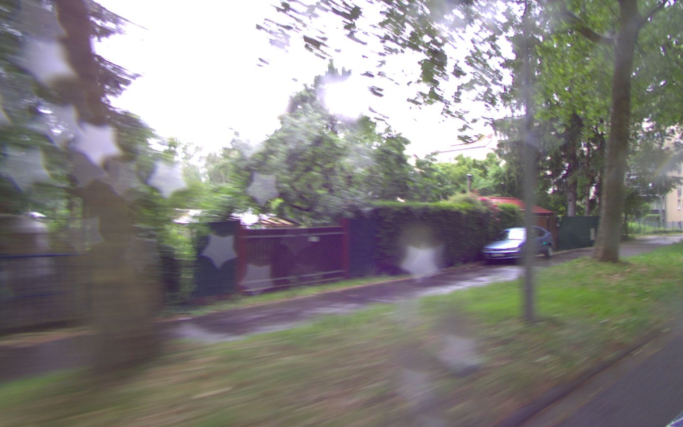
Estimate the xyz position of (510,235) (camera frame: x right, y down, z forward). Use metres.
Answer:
(7.55, 0.91, 20.26)

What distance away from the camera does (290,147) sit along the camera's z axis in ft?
49.6

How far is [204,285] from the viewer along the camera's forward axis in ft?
35.9

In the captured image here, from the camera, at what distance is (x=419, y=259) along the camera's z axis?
16.4 meters

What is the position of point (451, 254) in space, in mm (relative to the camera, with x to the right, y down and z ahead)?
(4331, 1551, 17858)

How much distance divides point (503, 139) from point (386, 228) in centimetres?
2129

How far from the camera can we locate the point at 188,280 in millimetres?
10449

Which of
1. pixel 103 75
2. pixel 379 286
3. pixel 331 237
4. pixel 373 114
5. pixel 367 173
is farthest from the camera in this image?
pixel 367 173

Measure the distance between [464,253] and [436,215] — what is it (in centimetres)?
274

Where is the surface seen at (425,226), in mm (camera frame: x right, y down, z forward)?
(3065, 441, 16450)

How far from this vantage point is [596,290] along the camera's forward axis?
751cm

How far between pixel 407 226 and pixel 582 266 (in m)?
6.07

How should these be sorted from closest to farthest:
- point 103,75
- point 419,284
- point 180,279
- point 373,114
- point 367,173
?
point 103,75 < point 373,114 < point 180,279 < point 419,284 < point 367,173

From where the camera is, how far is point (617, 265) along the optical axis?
10.5 meters

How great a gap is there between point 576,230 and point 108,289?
2443 cm

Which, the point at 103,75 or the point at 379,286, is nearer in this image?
the point at 103,75

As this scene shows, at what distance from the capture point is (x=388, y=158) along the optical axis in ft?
60.4

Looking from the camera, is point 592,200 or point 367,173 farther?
point 592,200

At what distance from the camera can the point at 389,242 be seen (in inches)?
603

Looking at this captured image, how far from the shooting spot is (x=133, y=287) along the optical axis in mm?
9567

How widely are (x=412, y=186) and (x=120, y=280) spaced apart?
39.3ft

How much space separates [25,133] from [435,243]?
43.8ft

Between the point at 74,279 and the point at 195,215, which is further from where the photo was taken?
the point at 195,215
